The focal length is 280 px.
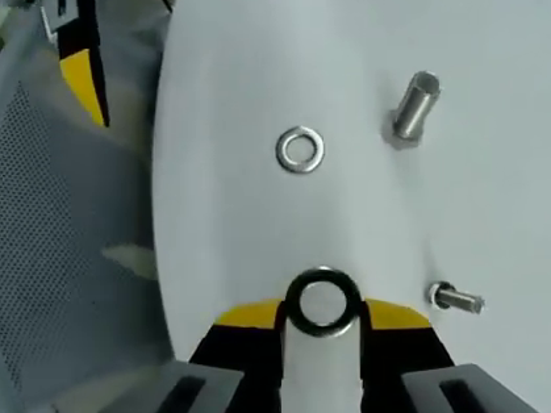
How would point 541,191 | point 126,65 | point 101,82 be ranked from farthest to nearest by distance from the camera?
point 126,65
point 541,191
point 101,82

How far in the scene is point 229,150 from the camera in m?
0.218

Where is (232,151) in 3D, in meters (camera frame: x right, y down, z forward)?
(-0.035, -0.043, 0.217)

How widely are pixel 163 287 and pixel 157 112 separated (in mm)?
158

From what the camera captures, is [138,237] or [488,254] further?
[138,237]

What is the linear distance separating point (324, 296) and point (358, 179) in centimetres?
8.7

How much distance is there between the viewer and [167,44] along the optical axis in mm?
258

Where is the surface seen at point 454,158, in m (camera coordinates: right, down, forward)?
(0.139, -0.036, 0.183)

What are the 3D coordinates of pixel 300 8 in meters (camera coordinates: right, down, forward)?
(0.020, -0.204, 0.236)

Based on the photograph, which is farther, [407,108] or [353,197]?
[353,197]

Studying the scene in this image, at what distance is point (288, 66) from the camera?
0.223m

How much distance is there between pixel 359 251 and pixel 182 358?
0.166 m

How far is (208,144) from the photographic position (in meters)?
0.223

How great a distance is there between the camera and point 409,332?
0.252 feet

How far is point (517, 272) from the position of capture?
156 millimetres

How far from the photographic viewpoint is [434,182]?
184mm

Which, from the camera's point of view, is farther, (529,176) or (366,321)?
(529,176)

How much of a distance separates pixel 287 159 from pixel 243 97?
0.070 meters

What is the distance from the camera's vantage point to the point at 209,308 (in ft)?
0.652

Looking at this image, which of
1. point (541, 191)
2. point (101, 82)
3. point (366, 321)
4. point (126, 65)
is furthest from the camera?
point (126, 65)

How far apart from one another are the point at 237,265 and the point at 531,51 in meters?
0.390

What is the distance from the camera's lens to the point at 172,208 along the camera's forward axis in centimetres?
21.8

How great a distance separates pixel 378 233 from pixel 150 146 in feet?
0.707
